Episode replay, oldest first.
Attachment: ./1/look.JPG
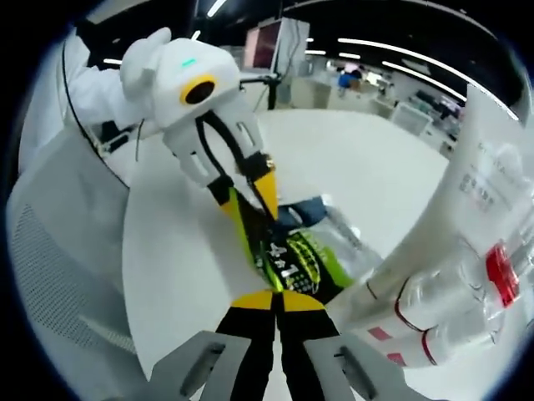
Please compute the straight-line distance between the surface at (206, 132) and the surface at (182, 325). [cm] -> 42.0
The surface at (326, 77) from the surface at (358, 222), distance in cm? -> 319.9
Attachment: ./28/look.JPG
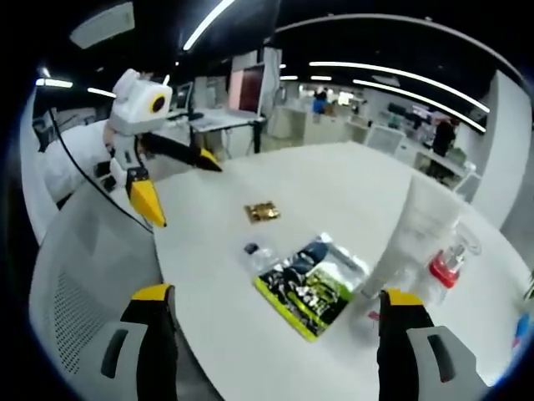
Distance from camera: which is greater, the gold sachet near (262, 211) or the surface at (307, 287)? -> gold sachet near (262, 211)
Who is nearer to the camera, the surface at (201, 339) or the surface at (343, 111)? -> surface at (201, 339)
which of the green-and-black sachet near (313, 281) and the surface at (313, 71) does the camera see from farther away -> surface at (313, 71)
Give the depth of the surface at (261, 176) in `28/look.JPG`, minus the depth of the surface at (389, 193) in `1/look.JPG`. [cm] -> 24.3
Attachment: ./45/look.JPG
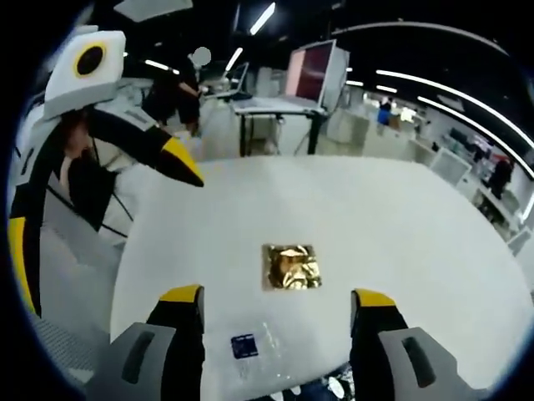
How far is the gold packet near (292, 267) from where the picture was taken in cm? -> 19.4
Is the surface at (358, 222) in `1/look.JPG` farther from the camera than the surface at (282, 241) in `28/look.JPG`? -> no
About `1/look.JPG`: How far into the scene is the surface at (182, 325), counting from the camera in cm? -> 11.2
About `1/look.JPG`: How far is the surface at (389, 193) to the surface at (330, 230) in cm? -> 16.9
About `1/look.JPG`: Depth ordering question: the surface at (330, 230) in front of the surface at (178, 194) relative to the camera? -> yes
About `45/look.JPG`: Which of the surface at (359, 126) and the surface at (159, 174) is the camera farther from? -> surface at (359, 126)
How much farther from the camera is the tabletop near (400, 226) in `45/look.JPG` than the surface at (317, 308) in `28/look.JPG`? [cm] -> 7.2
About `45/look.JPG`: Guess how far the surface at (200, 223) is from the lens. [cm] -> 23.8
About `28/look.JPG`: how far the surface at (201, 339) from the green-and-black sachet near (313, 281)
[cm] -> 17.5
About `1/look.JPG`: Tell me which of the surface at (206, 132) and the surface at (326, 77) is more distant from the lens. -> surface at (326, 77)
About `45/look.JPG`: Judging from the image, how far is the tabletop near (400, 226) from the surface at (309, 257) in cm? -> 20.7
